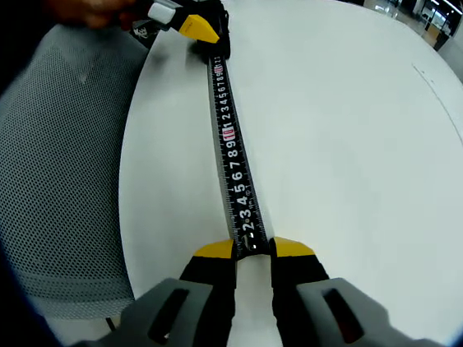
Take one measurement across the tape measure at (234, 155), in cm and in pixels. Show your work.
Actual size ≈ 2.4 cm
Edge pixels: (218, 160), (245, 153)
Size in the image = √((245 − 218)² + (160 − 153)²) = 28 px
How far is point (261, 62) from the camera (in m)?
0.214
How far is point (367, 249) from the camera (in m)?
0.118
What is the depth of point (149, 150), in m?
0.163
